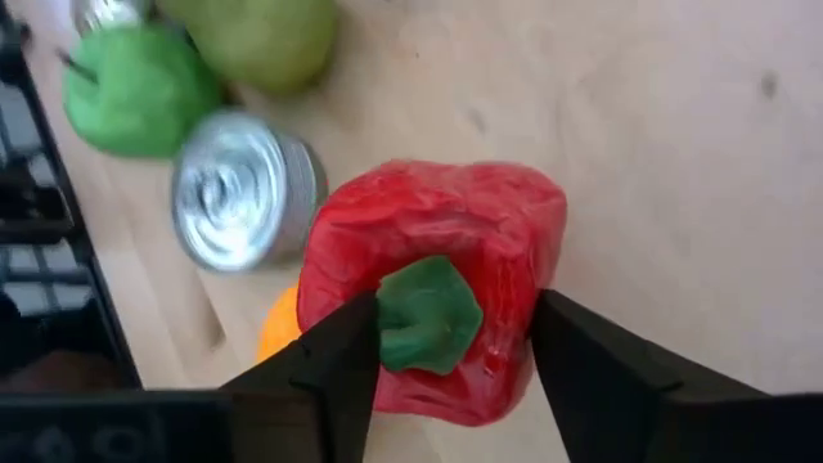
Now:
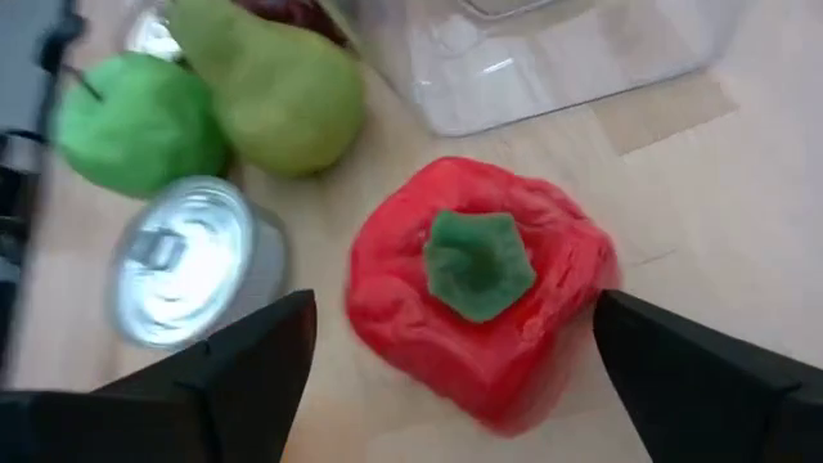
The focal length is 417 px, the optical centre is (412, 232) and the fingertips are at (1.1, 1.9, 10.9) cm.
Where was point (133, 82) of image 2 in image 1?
[115, 53]
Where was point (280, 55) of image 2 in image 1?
out of view
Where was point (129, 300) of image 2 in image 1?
[197, 242]
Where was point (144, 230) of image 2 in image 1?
[187, 181]
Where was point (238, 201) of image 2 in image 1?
[256, 126]
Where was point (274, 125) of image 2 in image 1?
[262, 41]
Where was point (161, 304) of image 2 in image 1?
[223, 234]
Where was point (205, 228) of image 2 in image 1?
[237, 159]
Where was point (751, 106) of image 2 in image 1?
out of view
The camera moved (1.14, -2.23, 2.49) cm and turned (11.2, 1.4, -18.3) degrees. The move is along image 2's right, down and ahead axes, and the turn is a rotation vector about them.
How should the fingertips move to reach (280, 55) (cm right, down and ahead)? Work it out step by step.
Match in image 1: out of view, so can't triangulate
Depth: about 18.5 cm
Right of the camera = (x - centre x) * depth / focal length = (280 - 412) * 18.5 / 417 = -5.9 cm
Down from the camera = (y - centre y) * depth / focal length = (55 - 232) * 18.5 / 417 = -7.9 cm
Offset = (right, down, depth) - fingertips = (-5.9, -7.9, 18.5) - (1.1, 1.9, 10.9) = (-7.0, -9.8, 7.6) cm
Between the fingers? no
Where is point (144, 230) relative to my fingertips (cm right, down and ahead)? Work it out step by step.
Match in image 1: (187, 181)
Lens distortion: small
Corrected for the turn = (187, 181) rotated by (-11.2, -1.4, 18.3) degrees = (193, 192)
Disparity in x = 193 - 144 = 49 px
Pixels from centre = 193 - 412 = -219 px
Depth = (focal length * move right - pixels from centre * move ahead) / disparity = (417 * 1.14 - (-219) * 2.49) / 49 = (475.38 - (-545.31)) / 49 = 1020.69 / 49 = 20.8 cm
Right of the camera = (x - centre x) * depth / focal length = (144 - 412) * 20.8 / 417 = -13.4 cm
Down from the camera = (y - centre y) * depth / focal length = (230 - 232) * 20.8 / 417 = -0.1 cm
Offset = (right, down, depth) - fingertips = (-13.4, -0.1, 20.8) - (1.1, 1.9, 10.9) = (-14.5, -2.0, 9.9) cm
Between the fingers? no
